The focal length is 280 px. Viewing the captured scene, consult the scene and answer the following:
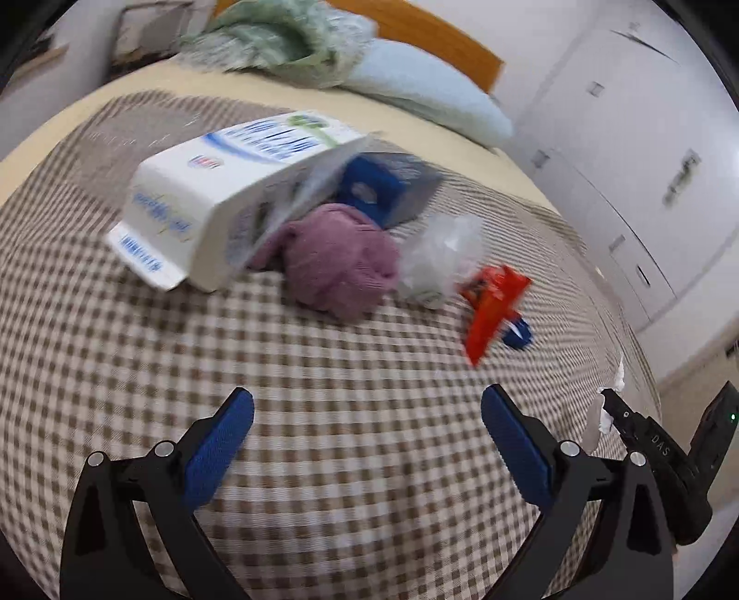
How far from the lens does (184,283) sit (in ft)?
0.504

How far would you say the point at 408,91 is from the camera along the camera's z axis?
81.0 cm

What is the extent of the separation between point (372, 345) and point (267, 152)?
141 mm

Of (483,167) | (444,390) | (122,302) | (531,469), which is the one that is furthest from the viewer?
(483,167)

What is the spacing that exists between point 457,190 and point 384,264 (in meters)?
0.413

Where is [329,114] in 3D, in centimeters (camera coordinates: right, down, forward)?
(-8.1, -42.9, 51.9)

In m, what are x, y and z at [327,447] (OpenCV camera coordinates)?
(-0.020, 0.074, 0.138)

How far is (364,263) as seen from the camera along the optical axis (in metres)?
0.164

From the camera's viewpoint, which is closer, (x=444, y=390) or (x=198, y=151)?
(x=198, y=151)

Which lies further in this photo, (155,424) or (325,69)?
(325,69)

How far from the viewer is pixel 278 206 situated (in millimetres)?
166

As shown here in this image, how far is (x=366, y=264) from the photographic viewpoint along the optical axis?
166mm

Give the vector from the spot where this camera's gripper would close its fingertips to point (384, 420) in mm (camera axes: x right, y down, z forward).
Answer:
(12, 32, 31)

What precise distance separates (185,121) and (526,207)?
83.2cm

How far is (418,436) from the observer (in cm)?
16.4

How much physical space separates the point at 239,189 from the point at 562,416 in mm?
347

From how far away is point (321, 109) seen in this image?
1.718ft

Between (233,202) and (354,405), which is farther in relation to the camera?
(354,405)

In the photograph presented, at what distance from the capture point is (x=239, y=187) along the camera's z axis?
0.122 meters

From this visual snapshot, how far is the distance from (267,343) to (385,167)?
17.9cm

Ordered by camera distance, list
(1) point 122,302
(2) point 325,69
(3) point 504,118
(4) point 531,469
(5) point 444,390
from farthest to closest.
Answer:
(3) point 504,118 → (2) point 325,69 → (5) point 444,390 → (1) point 122,302 → (4) point 531,469

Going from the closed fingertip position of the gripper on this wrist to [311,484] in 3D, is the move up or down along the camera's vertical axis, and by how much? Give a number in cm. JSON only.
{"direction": "down", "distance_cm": 5.4}

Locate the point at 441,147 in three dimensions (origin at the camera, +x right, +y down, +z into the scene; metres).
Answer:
(0.217, -0.464, 0.703)

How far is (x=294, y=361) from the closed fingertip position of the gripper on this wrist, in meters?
0.050

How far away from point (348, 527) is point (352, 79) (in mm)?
1075

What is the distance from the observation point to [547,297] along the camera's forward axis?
39.9 centimetres

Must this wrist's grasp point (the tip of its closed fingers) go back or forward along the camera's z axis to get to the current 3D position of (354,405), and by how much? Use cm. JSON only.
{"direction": "forward", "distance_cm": 2.9}
